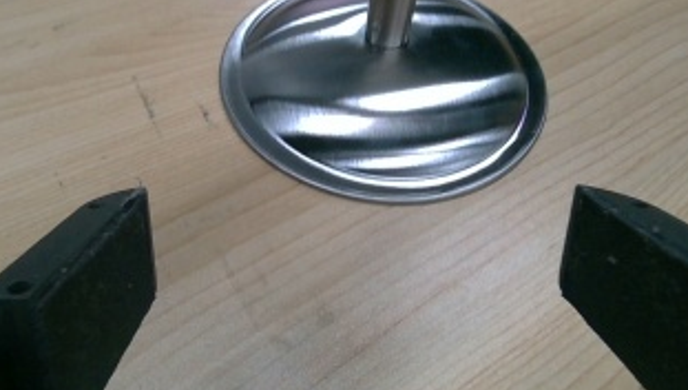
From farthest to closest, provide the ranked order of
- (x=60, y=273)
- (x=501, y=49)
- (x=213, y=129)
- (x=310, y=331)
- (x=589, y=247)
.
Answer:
(x=501, y=49)
(x=213, y=129)
(x=310, y=331)
(x=589, y=247)
(x=60, y=273)

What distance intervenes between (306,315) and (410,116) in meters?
0.094

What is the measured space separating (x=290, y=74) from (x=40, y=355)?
172 millimetres

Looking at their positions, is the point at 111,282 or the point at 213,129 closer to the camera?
the point at 111,282

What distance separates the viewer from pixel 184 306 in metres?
0.158

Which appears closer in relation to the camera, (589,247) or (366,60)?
(589,247)

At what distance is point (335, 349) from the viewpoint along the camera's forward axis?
15.4cm

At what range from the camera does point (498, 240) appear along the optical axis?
0.181 metres

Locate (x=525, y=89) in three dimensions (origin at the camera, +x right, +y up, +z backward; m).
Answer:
(0.081, 0.047, -0.221)

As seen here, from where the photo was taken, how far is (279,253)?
0.171 metres

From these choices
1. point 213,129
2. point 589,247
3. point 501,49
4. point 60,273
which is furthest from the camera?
point 501,49

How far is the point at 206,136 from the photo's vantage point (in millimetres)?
198

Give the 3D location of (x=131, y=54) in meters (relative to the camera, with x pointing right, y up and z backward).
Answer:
(-0.103, 0.068, -0.222)

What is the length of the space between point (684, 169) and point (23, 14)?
0.317m

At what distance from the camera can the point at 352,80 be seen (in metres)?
0.210

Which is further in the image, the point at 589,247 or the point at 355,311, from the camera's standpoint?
the point at 355,311

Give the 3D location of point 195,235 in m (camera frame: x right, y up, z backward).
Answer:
(-0.054, -0.015, -0.172)

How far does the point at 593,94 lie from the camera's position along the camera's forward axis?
22.7cm

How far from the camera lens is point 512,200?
0.192 metres

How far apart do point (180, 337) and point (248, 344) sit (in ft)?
0.073

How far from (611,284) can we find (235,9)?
0.220m

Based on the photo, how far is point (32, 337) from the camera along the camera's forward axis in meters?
0.058

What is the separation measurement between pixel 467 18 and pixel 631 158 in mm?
99
